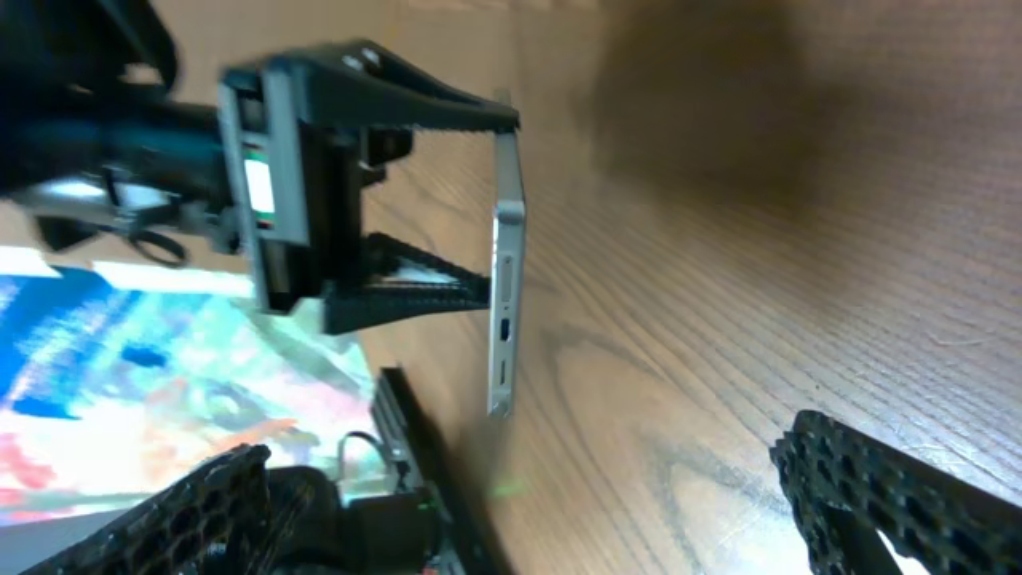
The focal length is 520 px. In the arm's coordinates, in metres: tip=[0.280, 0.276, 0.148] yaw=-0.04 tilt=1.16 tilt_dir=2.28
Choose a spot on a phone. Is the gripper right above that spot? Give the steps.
Phone: at (508, 214)
Spot straight below the gripper: (895, 463)
Offset right in the image ~ -0.033 m
Offset up in the image ~ 0.071 m
Image right, in the arm's axes = (cos(yaw), sin(yaw)) = (cos(-0.04), sin(-0.04)) = (0.999, -0.040)
Image up, in the arm's axes = (-sin(yaw), cos(yaw)) = (0.040, 0.999)
Move = offset right * image right + offset up * image up = -0.033 * (0.999, -0.040) + 0.071 * (0.040, 0.999) = (-0.030, 0.072) m
Target = tip + move = (0.280, 0.276) + (-0.030, 0.072) = (0.250, 0.348) m
Distance to move = sqrt((-0.030)**2 + 0.072**2) = 0.078 m
Lined up (within 0.02 m)? 0.078 >= 0.02, so no
